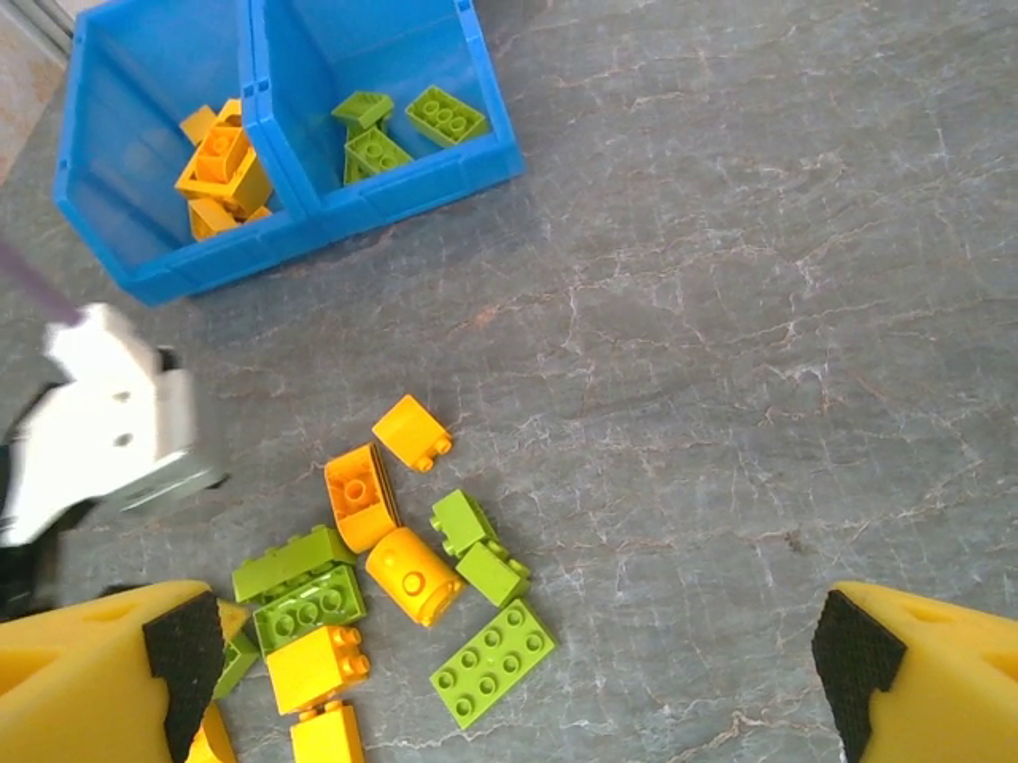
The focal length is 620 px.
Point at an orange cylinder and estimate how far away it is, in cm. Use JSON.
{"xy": [407, 571], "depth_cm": 34.2}
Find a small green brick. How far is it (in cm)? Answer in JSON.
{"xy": [439, 115], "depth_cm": 48.2}
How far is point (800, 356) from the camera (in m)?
0.368
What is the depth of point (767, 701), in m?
0.305
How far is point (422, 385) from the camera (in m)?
0.421
